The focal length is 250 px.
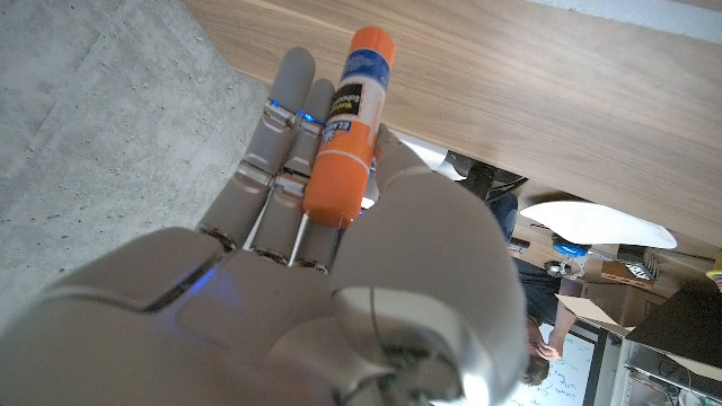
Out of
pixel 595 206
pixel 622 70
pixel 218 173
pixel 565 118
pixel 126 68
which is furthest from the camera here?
pixel 218 173

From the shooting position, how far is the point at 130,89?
1.148ft

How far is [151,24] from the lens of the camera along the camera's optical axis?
0.346 meters

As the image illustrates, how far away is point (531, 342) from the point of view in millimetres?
1247

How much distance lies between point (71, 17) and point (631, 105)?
22.83 inches

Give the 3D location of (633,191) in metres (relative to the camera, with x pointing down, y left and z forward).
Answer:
(-0.022, -0.373, 0.337)

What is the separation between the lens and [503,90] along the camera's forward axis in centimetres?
27.8

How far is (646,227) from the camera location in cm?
44.5

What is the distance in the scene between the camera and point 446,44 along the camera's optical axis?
0.257m

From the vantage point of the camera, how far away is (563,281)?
114.6 centimetres

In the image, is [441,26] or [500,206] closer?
[441,26]

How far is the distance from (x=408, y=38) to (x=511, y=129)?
0.173 m

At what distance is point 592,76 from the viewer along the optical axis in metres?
0.225

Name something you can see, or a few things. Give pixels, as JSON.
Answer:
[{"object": "glue stick", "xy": [346, 147]}]

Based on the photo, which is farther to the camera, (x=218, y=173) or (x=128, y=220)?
(x=218, y=173)

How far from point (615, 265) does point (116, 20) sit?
1131 mm

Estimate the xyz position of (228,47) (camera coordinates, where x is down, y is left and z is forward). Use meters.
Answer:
(-0.253, 0.217, 0.424)

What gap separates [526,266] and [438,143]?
1182 millimetres
